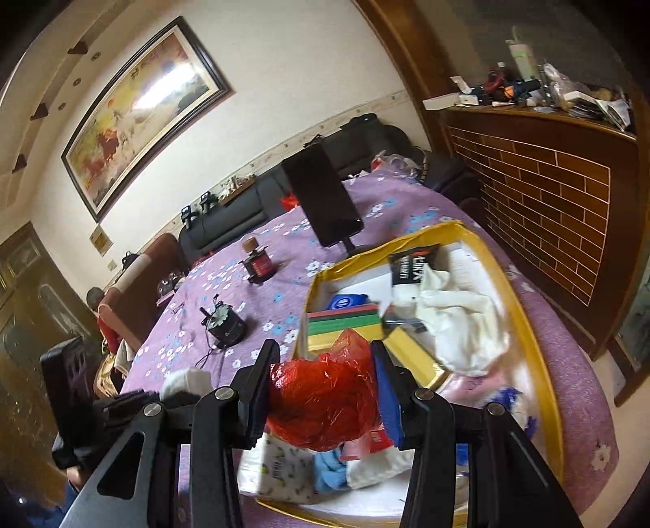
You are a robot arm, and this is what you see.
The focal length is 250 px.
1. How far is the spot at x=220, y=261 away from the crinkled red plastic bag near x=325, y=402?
82.7 cm.
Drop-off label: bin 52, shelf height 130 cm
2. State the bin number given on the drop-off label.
Bin 52
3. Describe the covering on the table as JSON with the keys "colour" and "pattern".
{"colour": "purple", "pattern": "floral"}
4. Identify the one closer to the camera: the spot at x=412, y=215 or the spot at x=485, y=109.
The spot at x=412, y=215.
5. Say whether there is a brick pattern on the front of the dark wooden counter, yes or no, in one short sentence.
Yes, the front of the counter has a brick pattern.
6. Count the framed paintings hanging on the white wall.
One painting
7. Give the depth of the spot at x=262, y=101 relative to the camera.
142.6 cm.
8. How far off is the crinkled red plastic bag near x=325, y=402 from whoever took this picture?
9.6 cm.
